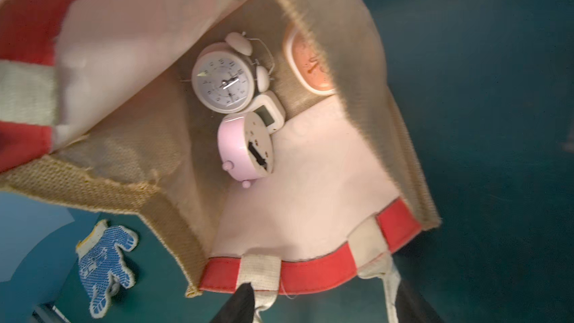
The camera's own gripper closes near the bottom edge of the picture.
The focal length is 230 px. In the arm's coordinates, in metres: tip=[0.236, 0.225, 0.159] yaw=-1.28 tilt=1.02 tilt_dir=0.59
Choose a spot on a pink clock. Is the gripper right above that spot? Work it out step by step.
Pink clock: at (244, 149)
Where the gripper would land: (390, 307)
Offset right in the image ≈ -0.125 m
Offset up in the image ≈ 0.145 m
Image right, in the arm's axes = (cos(yaw), sin(yaw)) = (cos(-1.28), sin(-1.28)) = (0.287, -0.958)
Image up, in the arm's axes = (-sin(yaw), cos(yaw)) = (0.958, 0.287)
Move = offset right * image right + offset up * image up = -0.125 * (0.287, -0.958) + 0.145 * (0.958, 0.287) = (0.103, 0.161) m
Goal = tip + move = (0.236, 0.225) + (0.103, 0.161) = (0.339, 0.386) m
Length of the move = sqrt(0.103^2 + 0.161^2) = 0.191 m
Lined up (within 0.02 m)? 0.191 >= 0.02, so no
